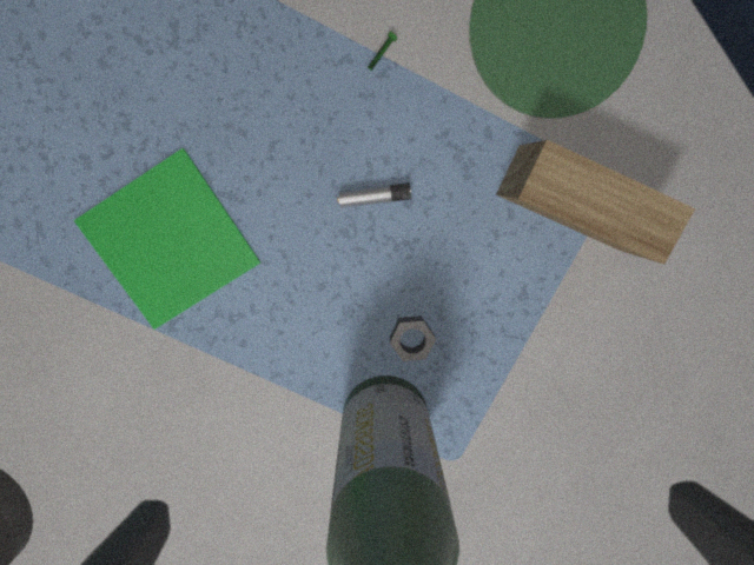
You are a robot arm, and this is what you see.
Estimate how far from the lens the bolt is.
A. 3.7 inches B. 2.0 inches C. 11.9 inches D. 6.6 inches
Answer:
C
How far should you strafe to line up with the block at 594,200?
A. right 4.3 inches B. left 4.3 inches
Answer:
A
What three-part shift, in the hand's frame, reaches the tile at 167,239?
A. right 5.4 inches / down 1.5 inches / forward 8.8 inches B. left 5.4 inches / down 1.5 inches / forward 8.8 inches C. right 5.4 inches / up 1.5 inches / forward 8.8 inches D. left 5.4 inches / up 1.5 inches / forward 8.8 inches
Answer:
D
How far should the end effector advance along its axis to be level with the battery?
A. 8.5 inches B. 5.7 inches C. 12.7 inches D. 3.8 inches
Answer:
A
